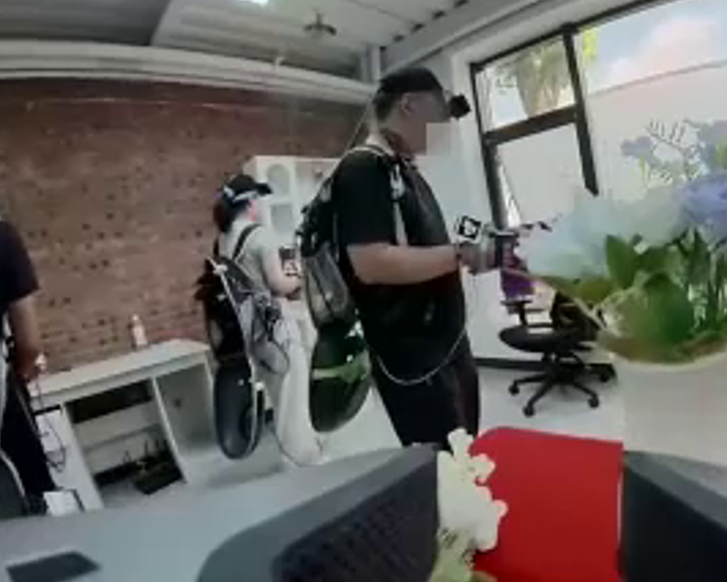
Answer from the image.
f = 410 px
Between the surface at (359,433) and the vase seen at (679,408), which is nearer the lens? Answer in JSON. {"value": "vase seen at (679,408)"}
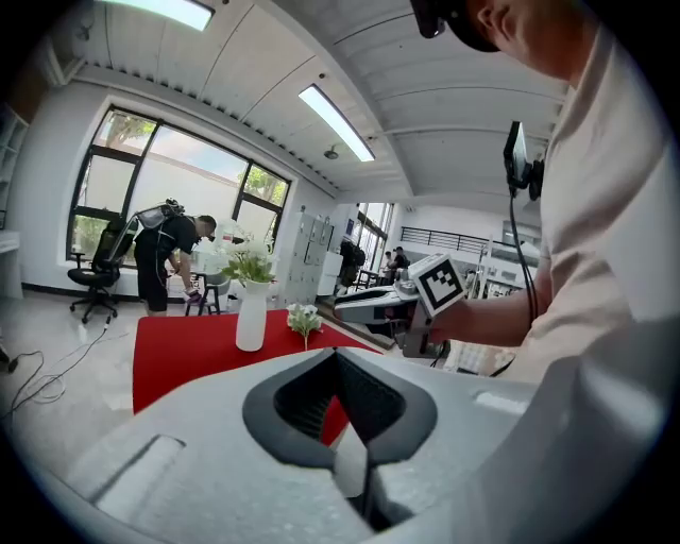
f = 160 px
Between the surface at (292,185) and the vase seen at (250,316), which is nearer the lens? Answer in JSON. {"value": "vase seen at (250,316)"}
